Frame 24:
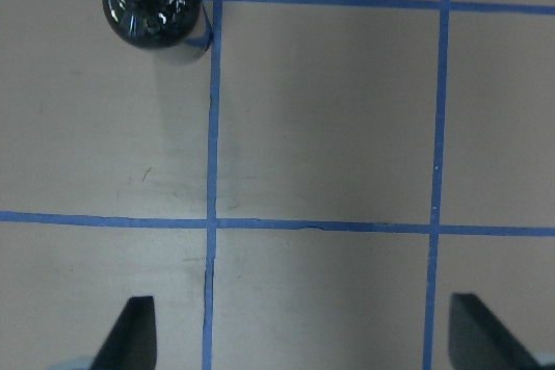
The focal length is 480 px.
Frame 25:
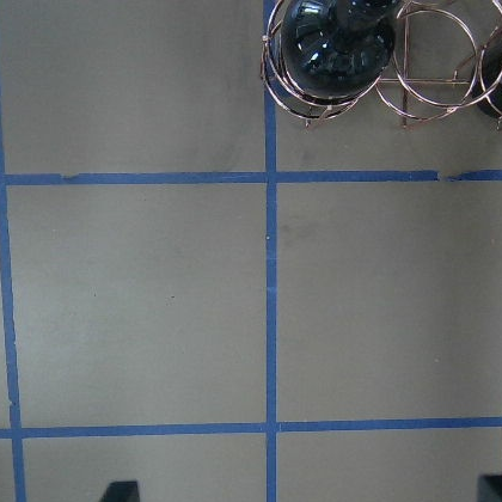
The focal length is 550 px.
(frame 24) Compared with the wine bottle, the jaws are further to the right in the image.
